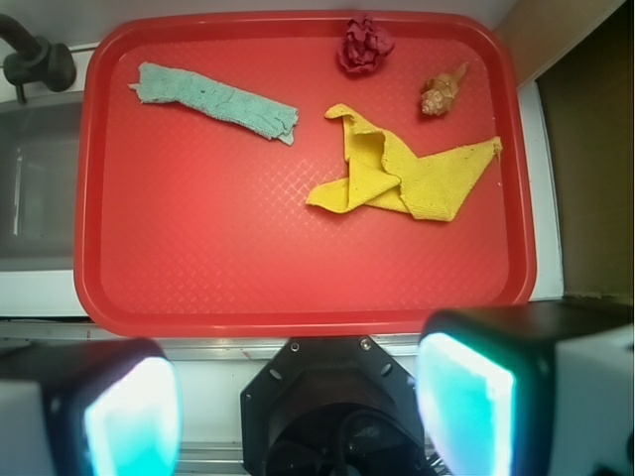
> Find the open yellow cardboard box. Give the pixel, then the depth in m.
no open yellow cardboard box in this image
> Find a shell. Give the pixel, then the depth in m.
[442, 91], 0.286m
